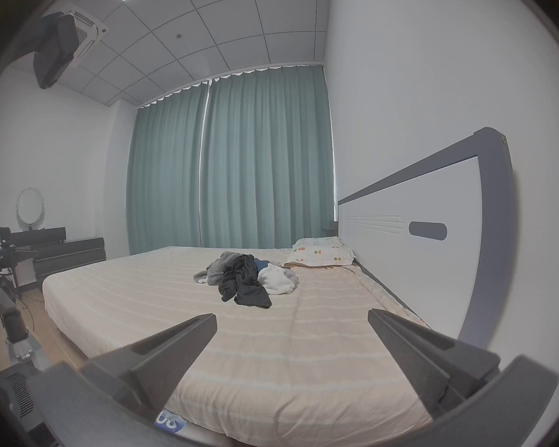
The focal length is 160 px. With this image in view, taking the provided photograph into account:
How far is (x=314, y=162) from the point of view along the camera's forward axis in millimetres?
1883

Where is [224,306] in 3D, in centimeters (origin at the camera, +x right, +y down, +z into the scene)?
(-19.9, 29.0, 53.1)

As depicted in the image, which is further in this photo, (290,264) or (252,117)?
(252,117)

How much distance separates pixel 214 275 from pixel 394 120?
96.9cm

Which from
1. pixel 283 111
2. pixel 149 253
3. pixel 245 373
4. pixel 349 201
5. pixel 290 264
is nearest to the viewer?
pixel 245 373

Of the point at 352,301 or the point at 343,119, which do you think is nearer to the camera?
the point at 352,301

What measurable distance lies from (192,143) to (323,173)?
5.976 feet

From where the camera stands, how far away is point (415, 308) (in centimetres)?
33.9

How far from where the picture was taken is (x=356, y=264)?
876mm

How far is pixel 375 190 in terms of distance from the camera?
2.203ft

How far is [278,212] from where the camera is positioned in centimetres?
195.4

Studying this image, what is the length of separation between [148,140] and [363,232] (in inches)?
129.39

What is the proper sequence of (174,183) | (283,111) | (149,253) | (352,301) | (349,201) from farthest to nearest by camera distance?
(174,183) > (283,111) > (149,253) > (349,201) > (352,301)

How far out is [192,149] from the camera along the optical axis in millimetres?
2052

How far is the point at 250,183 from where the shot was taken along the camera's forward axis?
1975 mm

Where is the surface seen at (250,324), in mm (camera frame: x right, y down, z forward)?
(-88, 291, 429)

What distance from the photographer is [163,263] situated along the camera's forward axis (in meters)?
1.063

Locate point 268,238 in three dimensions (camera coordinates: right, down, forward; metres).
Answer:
(-0.135, 0.180, 1.979)

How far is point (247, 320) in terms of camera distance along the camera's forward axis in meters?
0.450

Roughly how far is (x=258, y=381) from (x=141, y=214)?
3.005m

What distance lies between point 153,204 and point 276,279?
251.4 centimetres

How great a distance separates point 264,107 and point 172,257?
2.042 m

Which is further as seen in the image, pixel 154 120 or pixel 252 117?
pixel 154 120
